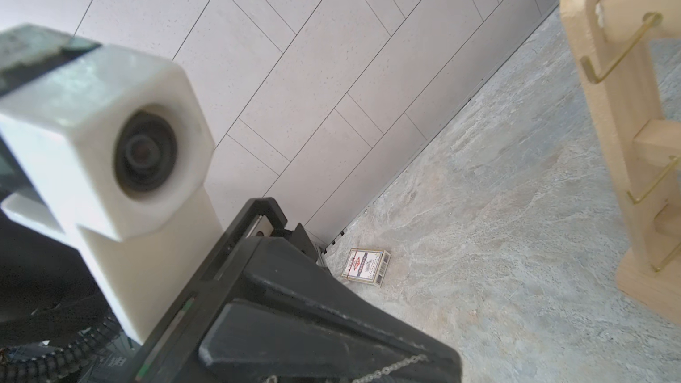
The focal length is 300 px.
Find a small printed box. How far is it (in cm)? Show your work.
Location: (366, 267)
Edge pixels: (362, 282), (369, 250)
Apparent size = √((369 − 362)² + (282 − 250)²) = 33 px
True size ≈ 5.8 cm
Depth = focal length × true size / apparent size = 300 × 5.8 / 33 = 52.7 cm
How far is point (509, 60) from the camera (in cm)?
56.3
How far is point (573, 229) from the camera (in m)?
0.354
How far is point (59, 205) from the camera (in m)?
0.073
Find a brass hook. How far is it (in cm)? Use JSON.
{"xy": [652, 19], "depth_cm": 12.5}
